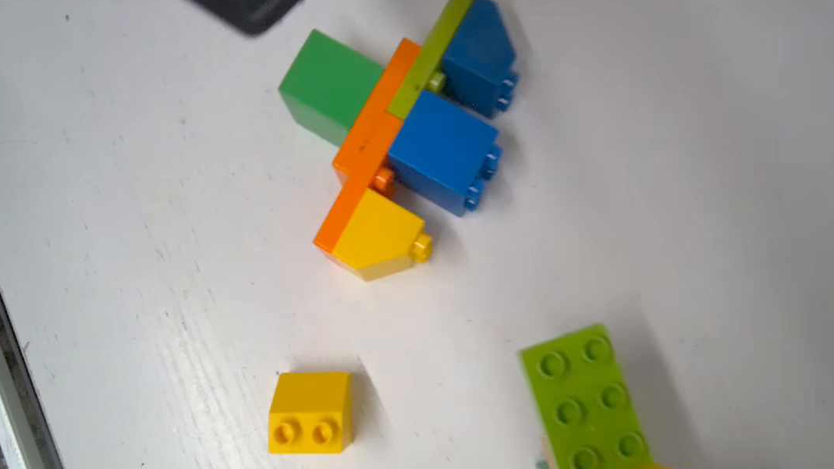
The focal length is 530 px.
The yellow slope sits 8.8 inches from the camera.
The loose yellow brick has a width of 1.4 inches.
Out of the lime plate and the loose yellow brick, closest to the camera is the lime plate.
